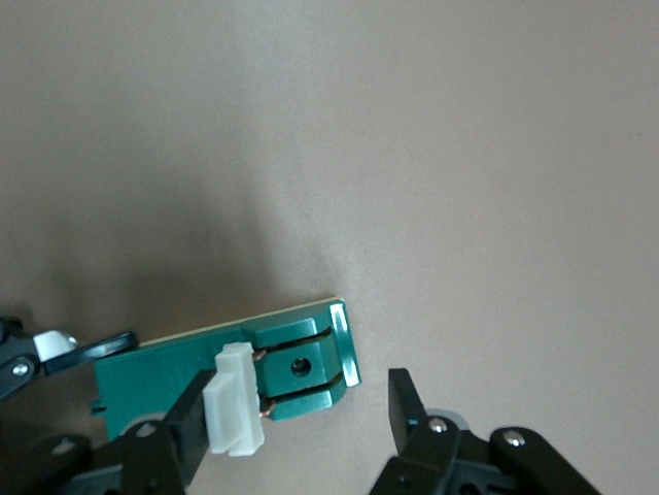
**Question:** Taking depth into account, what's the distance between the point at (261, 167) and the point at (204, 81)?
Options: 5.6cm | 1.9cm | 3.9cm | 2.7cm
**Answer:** 5.6cm

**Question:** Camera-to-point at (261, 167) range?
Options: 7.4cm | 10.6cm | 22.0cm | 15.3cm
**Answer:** 22.0cm

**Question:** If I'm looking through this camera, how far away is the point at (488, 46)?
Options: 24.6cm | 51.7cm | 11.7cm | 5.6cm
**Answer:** 24.6cm

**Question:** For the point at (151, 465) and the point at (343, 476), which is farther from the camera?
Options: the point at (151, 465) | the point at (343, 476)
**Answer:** the point at (343, 476)

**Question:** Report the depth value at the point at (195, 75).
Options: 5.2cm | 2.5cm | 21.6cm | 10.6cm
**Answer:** 21.6cm

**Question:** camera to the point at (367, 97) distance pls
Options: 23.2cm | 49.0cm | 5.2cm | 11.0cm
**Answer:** 23.2cm

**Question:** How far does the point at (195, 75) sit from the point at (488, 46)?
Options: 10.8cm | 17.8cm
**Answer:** 17.8cm

